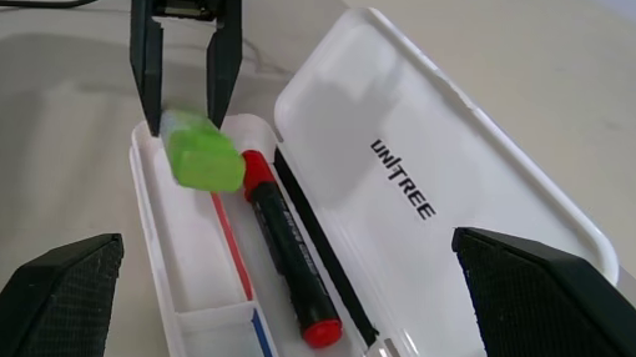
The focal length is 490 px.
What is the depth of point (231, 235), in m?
0.256
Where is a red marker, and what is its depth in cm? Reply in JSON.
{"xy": [317, 317], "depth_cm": 21.5}
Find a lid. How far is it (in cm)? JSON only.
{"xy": [398, 164], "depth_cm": 22.3}
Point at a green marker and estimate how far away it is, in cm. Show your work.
Position in the image: (203, 159)
Endpoints: (164, 145), (242, 158)
Size in pixels = √((242 - 164)² + (158 - 145)²) = 79 px
True size ≈ 3.7 cm
Depth = focal length × true size / size in pixels = 490 × 3.7 / 79 = 22.9 cm
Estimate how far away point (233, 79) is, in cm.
25.1
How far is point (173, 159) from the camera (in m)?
0.214
